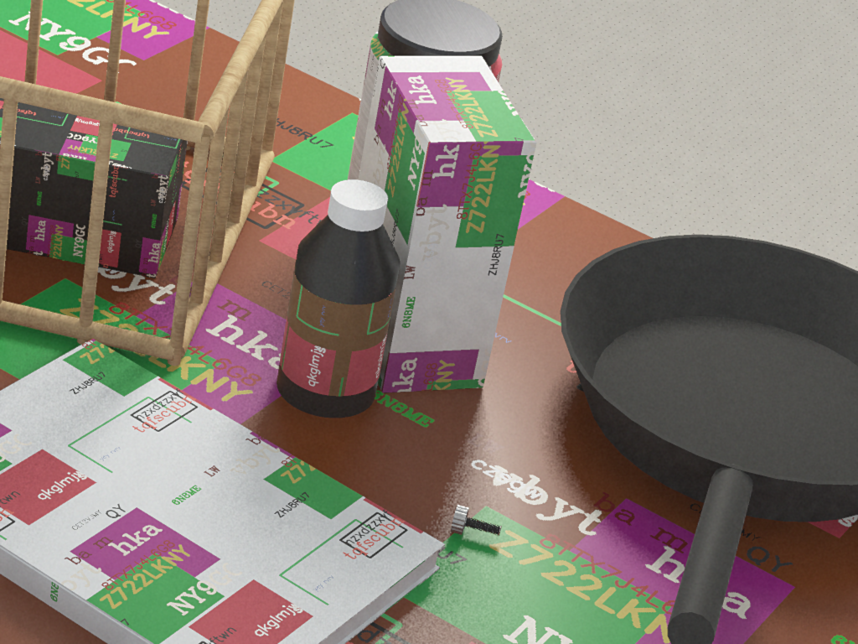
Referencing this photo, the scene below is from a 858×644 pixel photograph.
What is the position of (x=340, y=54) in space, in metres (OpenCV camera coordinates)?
(-0.114, -0.346, 3.116)

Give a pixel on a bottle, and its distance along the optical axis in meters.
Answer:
(340, 306), 1.272 meters

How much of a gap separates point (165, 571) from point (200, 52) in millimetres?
431

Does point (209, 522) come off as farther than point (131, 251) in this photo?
No

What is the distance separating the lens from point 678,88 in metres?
3.192

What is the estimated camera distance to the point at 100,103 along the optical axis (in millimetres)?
1249

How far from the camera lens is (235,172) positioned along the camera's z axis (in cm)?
141.9

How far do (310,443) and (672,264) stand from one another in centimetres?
27.6

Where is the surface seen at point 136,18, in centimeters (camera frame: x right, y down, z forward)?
(-20.1, -20.8, 165.6)

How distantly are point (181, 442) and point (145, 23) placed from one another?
0.490 metres

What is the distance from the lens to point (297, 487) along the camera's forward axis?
48.48 inches

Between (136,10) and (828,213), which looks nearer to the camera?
(136,10)

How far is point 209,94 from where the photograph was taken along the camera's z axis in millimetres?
1585

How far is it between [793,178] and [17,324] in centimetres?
185.3

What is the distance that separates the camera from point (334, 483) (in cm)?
123.9

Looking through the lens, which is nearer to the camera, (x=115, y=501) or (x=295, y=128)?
(x=115, y=501)

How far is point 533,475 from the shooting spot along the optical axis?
1.300 metres

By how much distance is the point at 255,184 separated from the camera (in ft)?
4.842

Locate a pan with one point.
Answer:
[723,387]
